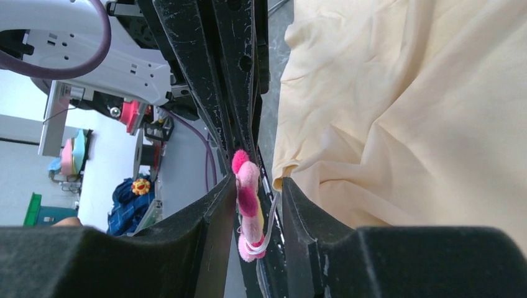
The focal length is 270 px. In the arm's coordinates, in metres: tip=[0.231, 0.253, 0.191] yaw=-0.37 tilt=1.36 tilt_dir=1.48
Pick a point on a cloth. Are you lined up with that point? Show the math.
Cloth: at (401, 145)
Spot straight below the gripper: (258, 181)
Error right in the picture: about 0.001 m
Error up in the picture: about 0.061 m
Picture right, in the arm's axes = (cos(yaw), sin(yaw)) = (cos(-0.37), sin(-0.37)) = (0.932, -0.362)
Picture up, in the arm's axes = (-sin(yaw), cos(yaw)) = (0.362, 0.932)
Move = error right * picture right + error up * picture up = 0.001 * (0.932, -0.362) + 0.061 * (0.362, 0.932) = (0.023, 0.056) m
New position = tip + move = (0.231, 0.253) + (0.023, 0.056) = (0.254, 0.309) m
Length of the move = sqrt(0.023^2 + 0.056^2) = 0.061 m
Lined up (within 0.02 m)? 0.061 >= 0.02, so no
